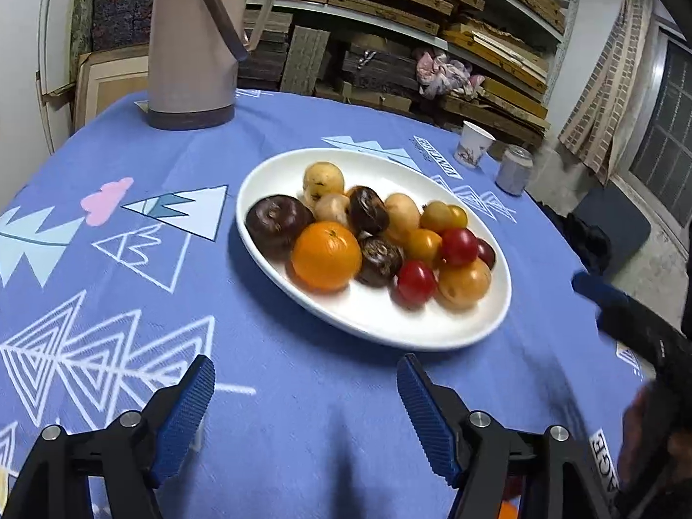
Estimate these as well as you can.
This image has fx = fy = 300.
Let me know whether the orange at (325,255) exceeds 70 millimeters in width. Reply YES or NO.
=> NO
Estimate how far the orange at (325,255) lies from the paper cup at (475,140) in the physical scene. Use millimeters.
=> That's roughly 498 millimeters.
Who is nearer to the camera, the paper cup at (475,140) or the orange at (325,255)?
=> The orange sits closer.
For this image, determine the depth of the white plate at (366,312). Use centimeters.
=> 21 centimeters from the camera.
